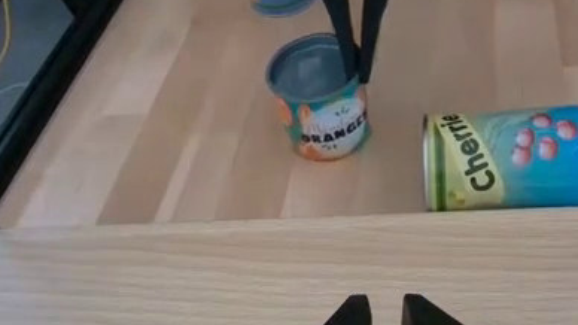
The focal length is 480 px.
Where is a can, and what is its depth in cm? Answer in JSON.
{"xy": [540, 157], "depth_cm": 23.8}
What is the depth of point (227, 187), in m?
0.347
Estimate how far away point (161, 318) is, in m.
0.247
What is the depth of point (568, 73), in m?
0.348
